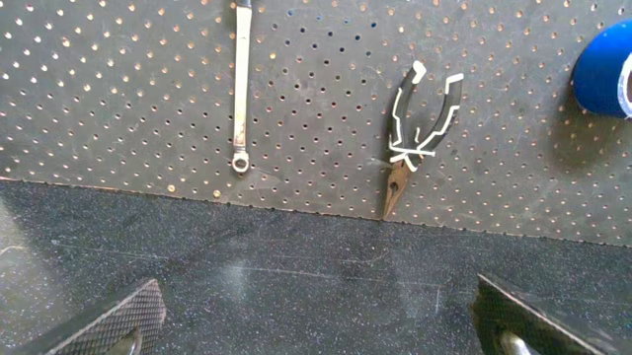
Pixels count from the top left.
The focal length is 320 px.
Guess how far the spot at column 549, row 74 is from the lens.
Close to 31 cm.
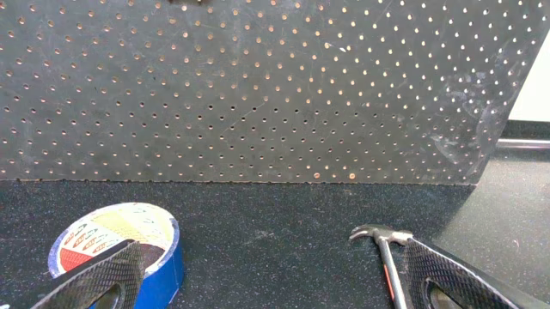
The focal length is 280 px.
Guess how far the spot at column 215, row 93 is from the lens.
Close to 32 cm.
